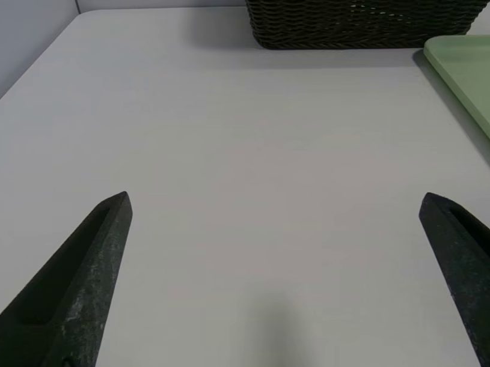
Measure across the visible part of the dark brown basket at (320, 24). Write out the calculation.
Real size: about 23.6 cm
Edges: (251, 24), (471, 24)
Size in the image = 471 - 251 = 220 px
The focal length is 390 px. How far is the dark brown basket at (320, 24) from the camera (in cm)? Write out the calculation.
Depth = focal length * real size / size in the image = 390 * 23.6 / 220 = 41.8 cm
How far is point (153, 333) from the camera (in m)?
0.20
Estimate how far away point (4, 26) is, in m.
0.39
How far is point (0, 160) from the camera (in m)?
0.31
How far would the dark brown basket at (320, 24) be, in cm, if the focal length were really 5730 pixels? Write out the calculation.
Depth = focal length * real size / size in the image = 5730 * 23.6 / 220 = 614.7 cm
